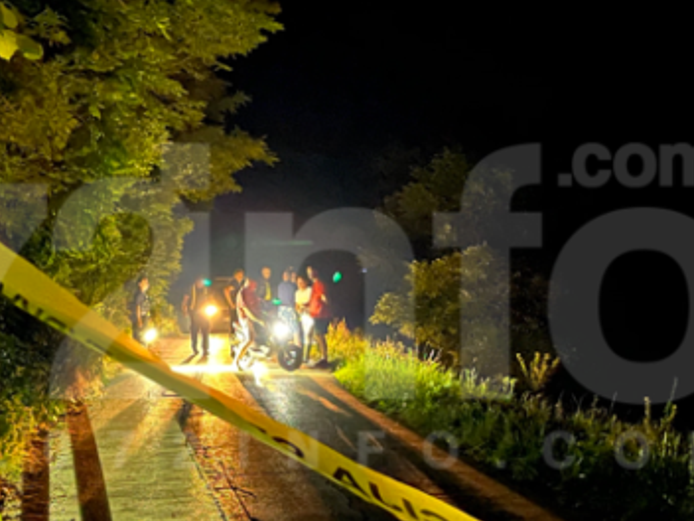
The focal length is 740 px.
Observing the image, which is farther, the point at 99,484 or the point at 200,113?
the point at 200,113

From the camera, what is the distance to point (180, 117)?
12773mm

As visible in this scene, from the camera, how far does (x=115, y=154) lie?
30.1 ft

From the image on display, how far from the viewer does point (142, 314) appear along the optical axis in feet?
62.6

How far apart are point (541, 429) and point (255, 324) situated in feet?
28.7

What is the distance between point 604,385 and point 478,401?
6.93 m

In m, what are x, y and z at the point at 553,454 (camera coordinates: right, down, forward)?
(2.26, 2.19, 8.60)

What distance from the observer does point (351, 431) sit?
1024cm

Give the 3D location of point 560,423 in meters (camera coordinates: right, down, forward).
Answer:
(2.61, 2.05, 9.61)

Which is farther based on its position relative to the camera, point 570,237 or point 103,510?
point 570,237

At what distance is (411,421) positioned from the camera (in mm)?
11098

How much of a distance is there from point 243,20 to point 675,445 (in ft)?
29.8

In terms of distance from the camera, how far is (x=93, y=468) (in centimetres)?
755

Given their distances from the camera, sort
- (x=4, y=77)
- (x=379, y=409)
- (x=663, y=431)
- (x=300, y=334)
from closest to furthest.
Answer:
1. (x=4, y=77)
2. (x=663, y=431)
3. (x=379, y=409)
4. (x=300, y=334)

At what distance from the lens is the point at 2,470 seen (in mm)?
6959

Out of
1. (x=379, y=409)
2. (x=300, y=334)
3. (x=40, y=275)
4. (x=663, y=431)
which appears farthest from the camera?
(x=300, y=334)

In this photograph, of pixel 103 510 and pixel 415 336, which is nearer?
pixel 103 510

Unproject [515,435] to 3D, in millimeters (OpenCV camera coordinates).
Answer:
(1959, 2095, 9104)

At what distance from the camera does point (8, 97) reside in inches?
233

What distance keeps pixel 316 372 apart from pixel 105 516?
32.8ft

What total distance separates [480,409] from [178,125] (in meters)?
7.46

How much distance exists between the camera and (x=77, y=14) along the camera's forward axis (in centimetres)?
725

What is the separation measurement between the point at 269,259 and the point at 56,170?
39998 mm
